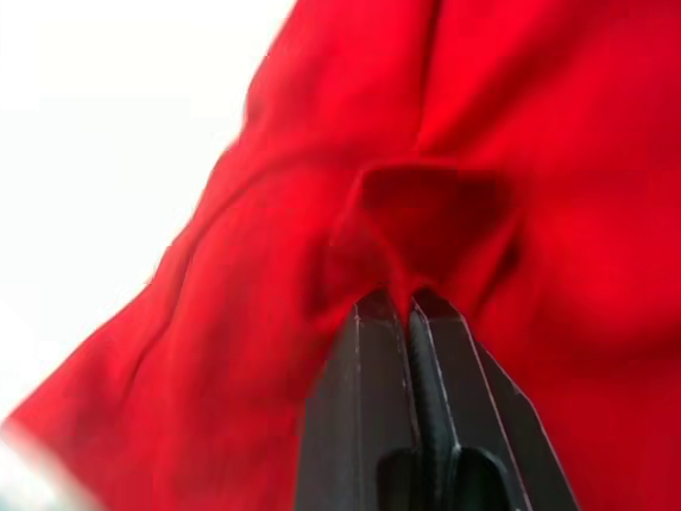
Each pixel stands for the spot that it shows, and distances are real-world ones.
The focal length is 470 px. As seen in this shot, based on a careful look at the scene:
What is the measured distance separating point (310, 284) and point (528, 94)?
0.208ft

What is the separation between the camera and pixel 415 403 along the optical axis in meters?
0.068

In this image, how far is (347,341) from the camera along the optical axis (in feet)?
0.245

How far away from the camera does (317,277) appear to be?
9.9cm

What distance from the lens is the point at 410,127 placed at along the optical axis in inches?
4.43

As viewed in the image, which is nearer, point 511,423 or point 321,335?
point 511,423

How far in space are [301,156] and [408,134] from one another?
0.086ft

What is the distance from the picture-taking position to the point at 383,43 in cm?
12.2

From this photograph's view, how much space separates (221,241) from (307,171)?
0.026 metres

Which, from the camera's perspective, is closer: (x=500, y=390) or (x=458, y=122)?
(x=500, y=390)

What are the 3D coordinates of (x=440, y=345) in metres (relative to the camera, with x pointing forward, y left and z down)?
(0.071, -0.015, 0.014)

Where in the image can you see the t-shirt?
[474, 136]

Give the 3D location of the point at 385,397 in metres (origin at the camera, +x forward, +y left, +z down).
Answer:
(0.062, -0.006, 0.019)

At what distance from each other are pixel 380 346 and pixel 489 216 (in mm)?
44

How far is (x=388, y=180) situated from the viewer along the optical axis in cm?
9.8

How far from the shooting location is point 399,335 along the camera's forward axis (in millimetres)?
73

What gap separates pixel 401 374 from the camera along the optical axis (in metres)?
0.066
